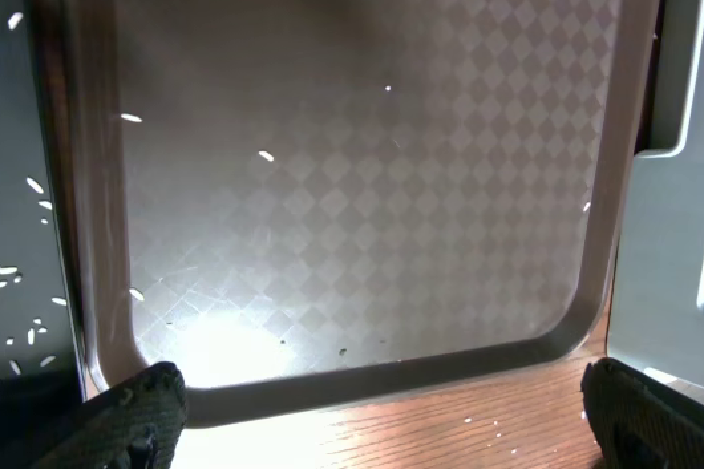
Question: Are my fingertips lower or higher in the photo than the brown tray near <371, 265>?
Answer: lower

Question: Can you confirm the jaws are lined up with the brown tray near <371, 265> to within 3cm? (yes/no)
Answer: no

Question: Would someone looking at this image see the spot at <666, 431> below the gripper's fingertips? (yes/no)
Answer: yes

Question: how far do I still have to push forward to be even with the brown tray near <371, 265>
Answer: 5in

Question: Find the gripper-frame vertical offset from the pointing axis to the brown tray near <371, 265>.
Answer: 2in down

